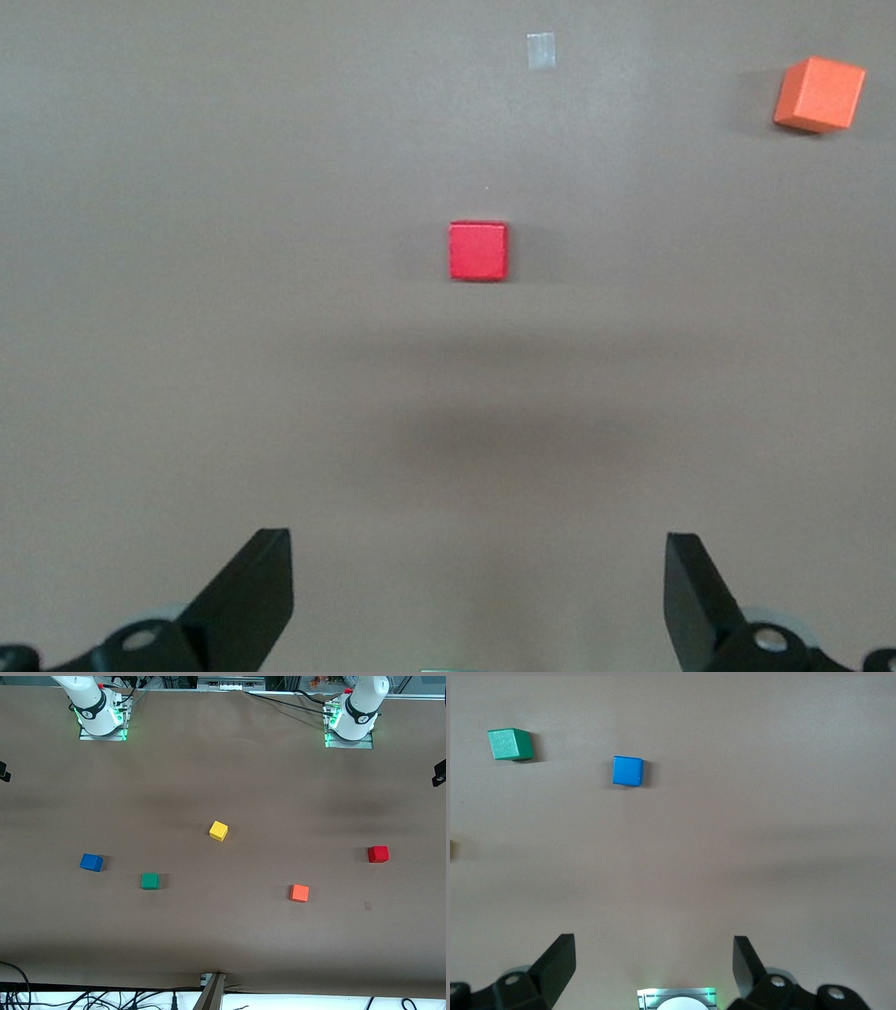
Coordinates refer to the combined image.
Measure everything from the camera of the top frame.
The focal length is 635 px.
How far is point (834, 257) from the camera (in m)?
0.60
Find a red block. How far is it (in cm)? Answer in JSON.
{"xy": [478, 252], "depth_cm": 55.1}
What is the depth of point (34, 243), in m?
0.60
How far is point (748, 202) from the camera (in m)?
0.59
